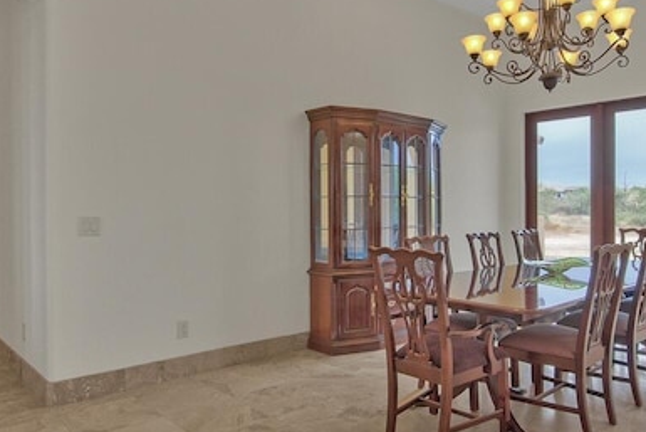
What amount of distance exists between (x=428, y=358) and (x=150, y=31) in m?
2.85

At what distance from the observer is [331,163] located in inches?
175

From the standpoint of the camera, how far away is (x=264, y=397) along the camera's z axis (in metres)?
3.48

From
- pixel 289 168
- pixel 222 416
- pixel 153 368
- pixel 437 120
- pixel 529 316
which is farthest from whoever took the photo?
pixel 437 120

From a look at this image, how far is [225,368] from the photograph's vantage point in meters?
4.09

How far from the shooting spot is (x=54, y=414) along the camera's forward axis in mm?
3291

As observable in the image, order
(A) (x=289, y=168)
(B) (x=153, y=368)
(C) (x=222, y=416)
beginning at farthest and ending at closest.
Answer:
(A) (x=289, y=168) > (B) (x=153, y=368) > (C) (x=222, y=416)

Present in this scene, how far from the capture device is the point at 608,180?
588 cm

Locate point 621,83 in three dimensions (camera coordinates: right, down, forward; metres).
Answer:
(3.31, -1.47, 5.63)

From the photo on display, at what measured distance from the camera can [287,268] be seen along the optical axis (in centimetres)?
452

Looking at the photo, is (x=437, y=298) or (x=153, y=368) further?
(x=153, y=368)

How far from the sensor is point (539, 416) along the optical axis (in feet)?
9.97

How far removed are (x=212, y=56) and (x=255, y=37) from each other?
0.45 meters

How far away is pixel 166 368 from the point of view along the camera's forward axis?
3861 mm

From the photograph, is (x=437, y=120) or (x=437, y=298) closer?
(x=437, y=298)

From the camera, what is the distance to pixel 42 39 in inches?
133

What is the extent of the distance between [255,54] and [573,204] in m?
4.17

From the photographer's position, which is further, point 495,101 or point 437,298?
point 495,101

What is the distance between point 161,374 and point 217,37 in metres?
2.49

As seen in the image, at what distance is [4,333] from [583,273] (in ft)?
14.5

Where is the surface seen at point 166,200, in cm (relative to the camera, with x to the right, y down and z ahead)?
(-109, -11, 384)

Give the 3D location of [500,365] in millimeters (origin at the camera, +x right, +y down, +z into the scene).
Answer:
(952, 791, 2798)

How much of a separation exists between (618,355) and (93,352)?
156 inches
